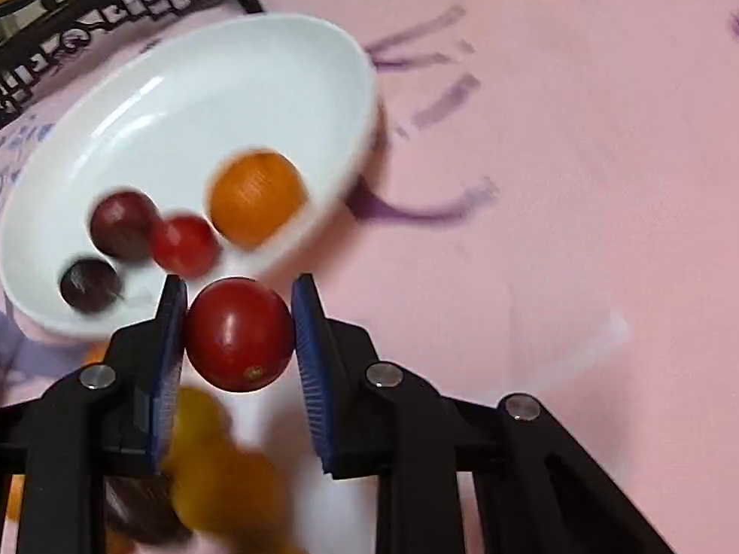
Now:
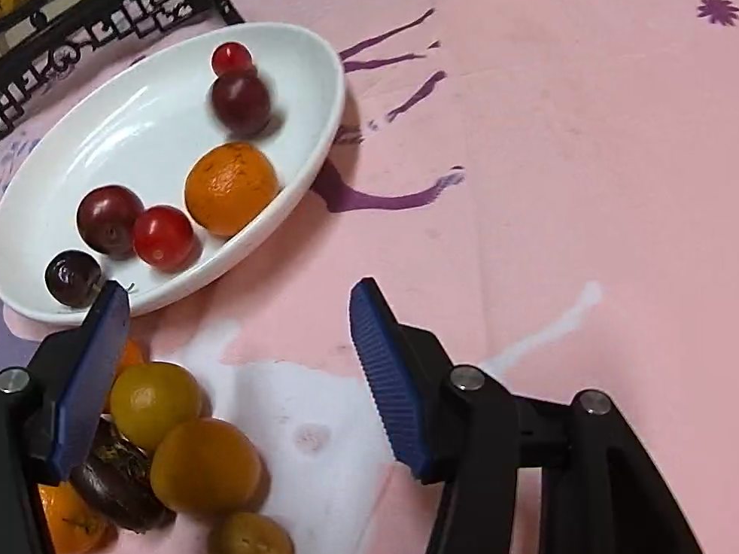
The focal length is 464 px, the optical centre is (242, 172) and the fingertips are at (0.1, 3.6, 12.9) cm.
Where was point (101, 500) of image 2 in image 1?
[116, 515]
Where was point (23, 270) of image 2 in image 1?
[33, 269]
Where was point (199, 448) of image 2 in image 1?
[221, 470]
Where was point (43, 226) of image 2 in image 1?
[53, 222]
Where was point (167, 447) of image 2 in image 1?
[188, 468]
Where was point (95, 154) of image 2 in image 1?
[109, 146]
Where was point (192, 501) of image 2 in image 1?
[213, 521]
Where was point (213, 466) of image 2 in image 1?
[236, 488]
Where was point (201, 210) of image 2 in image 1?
[223, 218]
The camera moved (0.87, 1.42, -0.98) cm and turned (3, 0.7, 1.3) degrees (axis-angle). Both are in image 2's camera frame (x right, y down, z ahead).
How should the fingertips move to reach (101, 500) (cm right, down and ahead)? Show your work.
Match in image 1: (116, 515)
Lens distortion: too large to triangulate
Depth ≈ 12.4 cm
Right of the camera ≈ -4.8 cm
Down from the camera ≈ 11.2 cm
Offset = (right, down, depth) - fingertips = (-4.8, 11.2, 12.4) - (0.1, 3.6, 12.9) = (-4.9, 7.6, -0.5) cm
Between the fingers? no
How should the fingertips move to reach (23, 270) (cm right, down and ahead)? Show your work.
Match in image 1: (33, 269)
Lens distortion: significant, but it mostly cancels in the depth
Without the rotation = (33, 269) rotated by (-3, -0.7, -1.3) degrees = (26, 300)
Disparity in y = 300 - 270 = 30 px
Pixels from centre = 300 - 172 = 128 px
Depth = (focal length × move down - pixels from centre × move ahead) / disparity = (464 × 1.42 - 128 × (-0.98)) / 30 = (658.88 - (-125.44)) / 30 = 784.32 / 30 = 26.1 cm
Right of the camera ≈ -13.6 cm
Down from the camera ≈ 6.1 cm
Offset = (right, down, depth) - fingertips = (-13.6, 6.1, 26.1) - (0.1, 3.6, 12.9) = (-13.7, 2.5, 13.2) cm
Between the fingers? no
